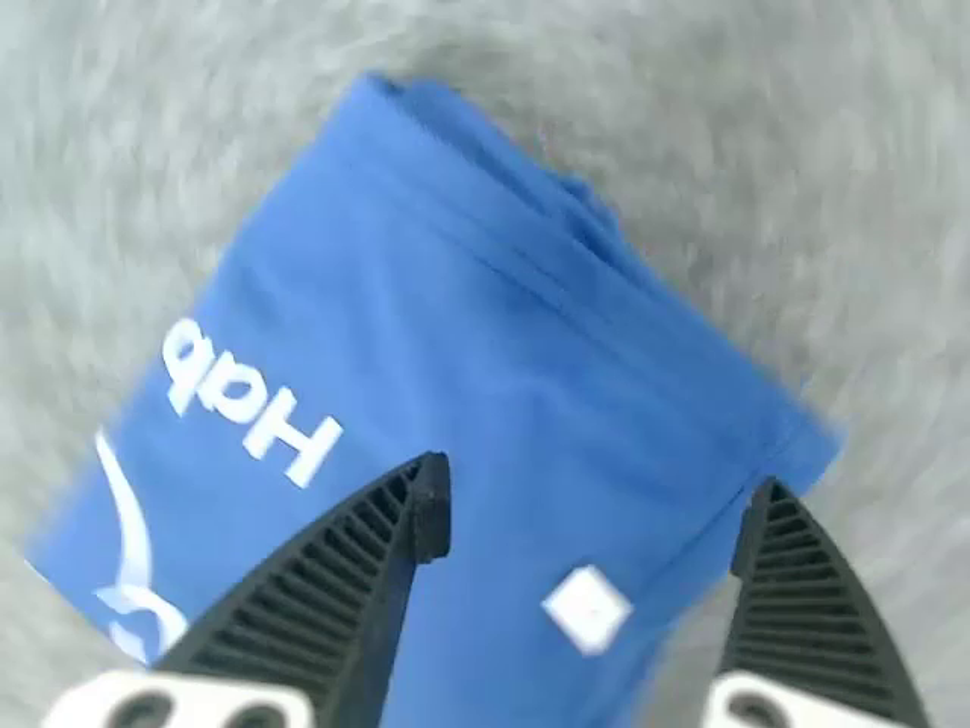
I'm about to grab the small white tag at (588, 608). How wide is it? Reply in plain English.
The width across the small white tag at (588, 608) works out to 0.8 inches.
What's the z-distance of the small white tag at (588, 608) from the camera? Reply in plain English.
Measured from the camera, the small white tag at (588, 608) is 7.2 inches away.
